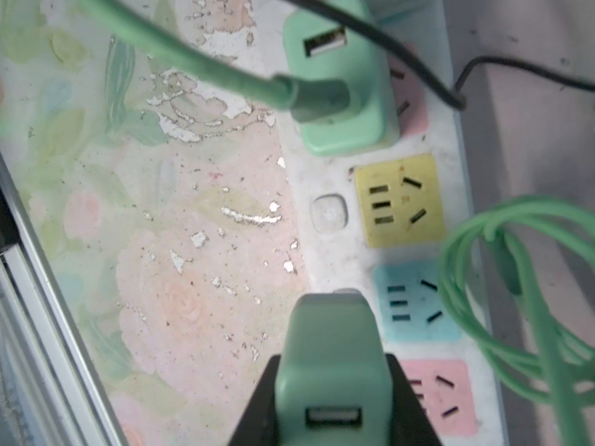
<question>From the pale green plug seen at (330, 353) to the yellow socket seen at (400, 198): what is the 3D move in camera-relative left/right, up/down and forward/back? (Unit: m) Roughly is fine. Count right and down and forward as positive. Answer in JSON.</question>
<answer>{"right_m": 0.03, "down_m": -0.03, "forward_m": 0.06}</answer>
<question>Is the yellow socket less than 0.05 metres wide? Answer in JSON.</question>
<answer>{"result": true}</answer>
